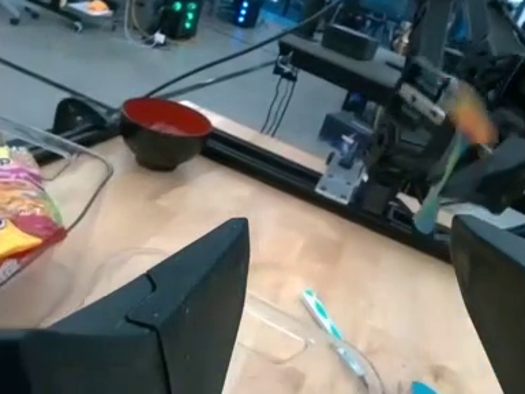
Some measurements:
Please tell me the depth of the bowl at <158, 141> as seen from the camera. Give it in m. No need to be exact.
From the lens, the bowl at <158, 141> is about 0.52 m away.
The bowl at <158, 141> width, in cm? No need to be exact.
Side to side, the width of the bowl at <158, 141> is about 10 cm.
